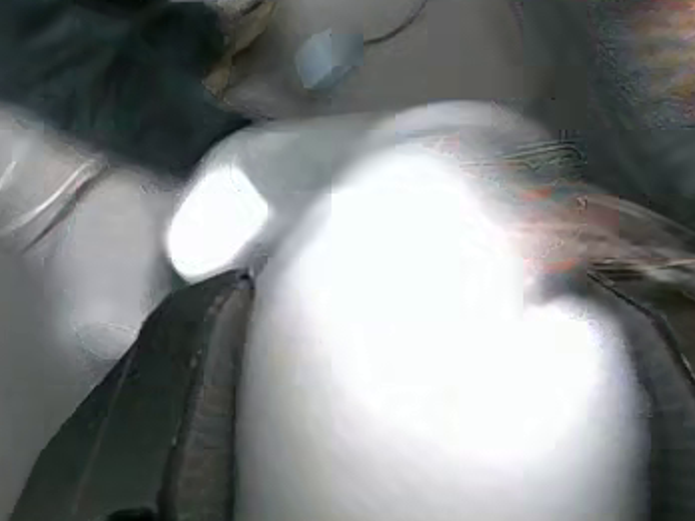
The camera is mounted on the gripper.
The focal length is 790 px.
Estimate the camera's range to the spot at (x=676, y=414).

Roughly 2.9 inches from the viewpoint.

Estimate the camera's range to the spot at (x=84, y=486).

Roughly 2.6 inches from the viewpoint.

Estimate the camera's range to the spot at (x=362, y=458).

Roughly 3.1 inches from the viewpoint.

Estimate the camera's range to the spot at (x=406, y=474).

Roughly 3.1 inches from the viewpoint.

